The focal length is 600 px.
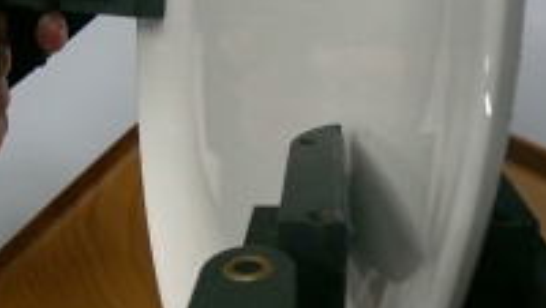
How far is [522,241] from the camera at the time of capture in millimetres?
71

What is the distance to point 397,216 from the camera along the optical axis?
9.0 centimetres

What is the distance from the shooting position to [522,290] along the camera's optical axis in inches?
2.86

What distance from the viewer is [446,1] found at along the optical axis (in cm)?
8.0

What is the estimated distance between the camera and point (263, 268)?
71 millimetres

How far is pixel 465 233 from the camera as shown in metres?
0.06

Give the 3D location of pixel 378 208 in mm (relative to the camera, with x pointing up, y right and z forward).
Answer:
(-9, 17, 95)

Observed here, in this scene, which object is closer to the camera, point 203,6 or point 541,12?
point 203,6

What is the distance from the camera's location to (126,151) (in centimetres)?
42.1

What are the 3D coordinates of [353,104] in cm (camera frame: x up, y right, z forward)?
(0.9, 1.5, 11.1)

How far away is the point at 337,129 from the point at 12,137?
48.2cm

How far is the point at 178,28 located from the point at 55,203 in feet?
0.76

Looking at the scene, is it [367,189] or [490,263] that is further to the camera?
[367,189]

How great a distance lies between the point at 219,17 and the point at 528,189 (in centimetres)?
15.5

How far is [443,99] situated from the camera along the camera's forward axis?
81 millimetres

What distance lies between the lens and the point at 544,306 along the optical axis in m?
0.07

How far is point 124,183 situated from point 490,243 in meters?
0.35

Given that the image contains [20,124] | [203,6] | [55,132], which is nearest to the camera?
[203,6]

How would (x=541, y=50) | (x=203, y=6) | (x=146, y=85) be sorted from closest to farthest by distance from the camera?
(x=203, y=6) < (x=146, y=85) < (x=541, y=50)

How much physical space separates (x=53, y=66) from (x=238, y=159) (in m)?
0.46

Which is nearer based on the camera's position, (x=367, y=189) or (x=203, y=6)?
(x=367, y=189)

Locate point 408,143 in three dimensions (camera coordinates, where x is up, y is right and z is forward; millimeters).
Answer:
(2, 21, 90)
